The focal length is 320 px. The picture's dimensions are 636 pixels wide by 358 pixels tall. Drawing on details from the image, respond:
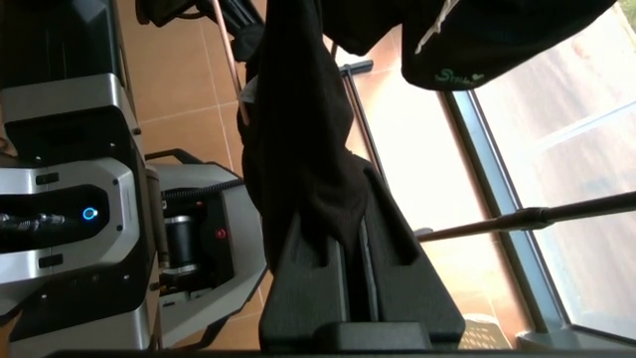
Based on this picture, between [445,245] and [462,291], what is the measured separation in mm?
184

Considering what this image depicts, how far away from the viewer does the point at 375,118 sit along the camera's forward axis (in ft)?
4.275

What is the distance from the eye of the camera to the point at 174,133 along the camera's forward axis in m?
1.259

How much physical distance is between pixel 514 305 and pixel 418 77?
104.5 centimetres

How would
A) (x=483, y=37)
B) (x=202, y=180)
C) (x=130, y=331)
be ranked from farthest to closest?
1. (x=202, y=180)
2. (x=483, y=37)
3. (x=130, y=331)

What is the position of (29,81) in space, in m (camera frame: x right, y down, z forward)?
(-0.377, -0.134, 0.426)

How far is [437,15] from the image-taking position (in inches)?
19.40

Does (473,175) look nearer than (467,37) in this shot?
No

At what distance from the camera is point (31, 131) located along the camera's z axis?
0.421 m

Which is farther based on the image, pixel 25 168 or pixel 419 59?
pixel 419 59

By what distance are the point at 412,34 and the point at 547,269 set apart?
111.0cm

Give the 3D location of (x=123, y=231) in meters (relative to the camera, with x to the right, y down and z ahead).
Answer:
(-0.238, 0.064, 0.406)

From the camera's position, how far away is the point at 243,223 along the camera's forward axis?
37.77 inches

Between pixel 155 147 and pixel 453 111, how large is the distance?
46.57 inches

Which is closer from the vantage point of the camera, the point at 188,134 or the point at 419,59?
the point at 419,59

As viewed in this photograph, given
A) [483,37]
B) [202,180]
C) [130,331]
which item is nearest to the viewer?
[130,331]

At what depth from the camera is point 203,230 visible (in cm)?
97.3

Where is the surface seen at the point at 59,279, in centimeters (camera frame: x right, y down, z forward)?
(-31.3, 12.3, 39.6)

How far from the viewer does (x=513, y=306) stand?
121.0 centimetres

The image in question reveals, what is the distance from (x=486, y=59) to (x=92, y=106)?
2.070 ft

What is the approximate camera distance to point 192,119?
1.275 meters

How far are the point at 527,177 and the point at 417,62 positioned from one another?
82.8 cm

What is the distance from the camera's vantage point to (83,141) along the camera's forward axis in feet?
1.435
